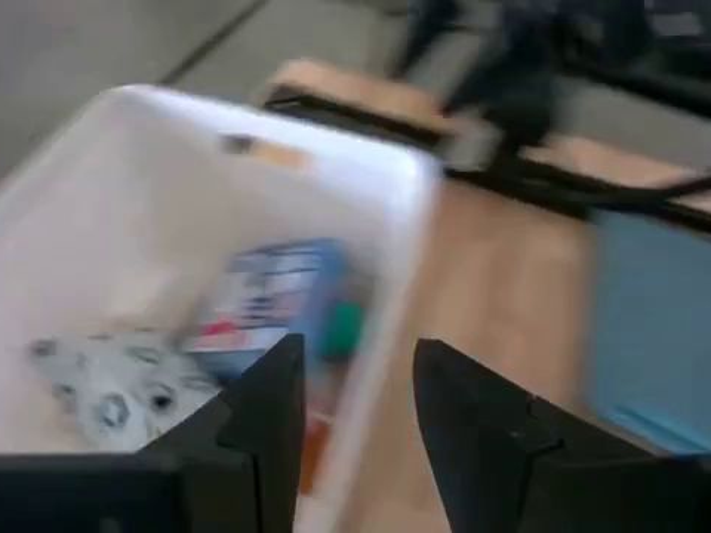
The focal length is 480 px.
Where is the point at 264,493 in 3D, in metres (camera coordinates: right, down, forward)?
(-0.012, 0.030, 0.062)

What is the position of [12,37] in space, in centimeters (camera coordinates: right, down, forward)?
(-172.9, -115.6, 227.1)

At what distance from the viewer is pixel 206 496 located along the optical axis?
3.9 centimetres

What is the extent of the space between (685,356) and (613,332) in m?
0.065

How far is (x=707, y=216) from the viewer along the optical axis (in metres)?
0.642

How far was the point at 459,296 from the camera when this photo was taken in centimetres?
57.5

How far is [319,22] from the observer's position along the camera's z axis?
2.489 metres

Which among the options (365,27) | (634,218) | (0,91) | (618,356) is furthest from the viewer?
(365,27)

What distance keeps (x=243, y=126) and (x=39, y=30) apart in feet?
8.760

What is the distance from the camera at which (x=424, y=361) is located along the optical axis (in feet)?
0.318

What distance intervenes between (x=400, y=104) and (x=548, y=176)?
239mm

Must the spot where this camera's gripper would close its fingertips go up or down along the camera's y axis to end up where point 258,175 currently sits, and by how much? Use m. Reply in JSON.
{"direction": "up", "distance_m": 0.110}

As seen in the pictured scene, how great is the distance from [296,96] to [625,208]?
1.564ft

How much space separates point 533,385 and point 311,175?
317mm

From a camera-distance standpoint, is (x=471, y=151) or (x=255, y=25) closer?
(x=471, y=151)

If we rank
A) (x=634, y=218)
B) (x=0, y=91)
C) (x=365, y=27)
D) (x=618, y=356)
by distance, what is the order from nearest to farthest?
(x=618, y=356), (x=634, y=218), (x=0, y=91), (x=365, y=27)

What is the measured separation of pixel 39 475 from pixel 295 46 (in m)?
2.570

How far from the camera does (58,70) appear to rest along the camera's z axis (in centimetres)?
214.1

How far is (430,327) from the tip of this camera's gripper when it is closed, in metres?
0.445

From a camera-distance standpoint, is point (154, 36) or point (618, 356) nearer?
point (618, 356)

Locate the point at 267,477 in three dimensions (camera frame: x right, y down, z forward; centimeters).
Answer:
(-1.2, 2.8, 6.3)

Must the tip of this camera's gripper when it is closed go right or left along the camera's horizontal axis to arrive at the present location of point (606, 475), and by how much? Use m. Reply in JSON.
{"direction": "right", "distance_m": 0.023}

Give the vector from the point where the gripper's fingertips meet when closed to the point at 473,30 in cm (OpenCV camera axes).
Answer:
(8.1, -18.6, 23.5)

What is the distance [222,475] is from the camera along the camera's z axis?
44 mm

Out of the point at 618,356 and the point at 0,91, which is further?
the point at 0,91

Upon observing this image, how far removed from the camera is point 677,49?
27.5cm

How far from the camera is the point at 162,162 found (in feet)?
1.400
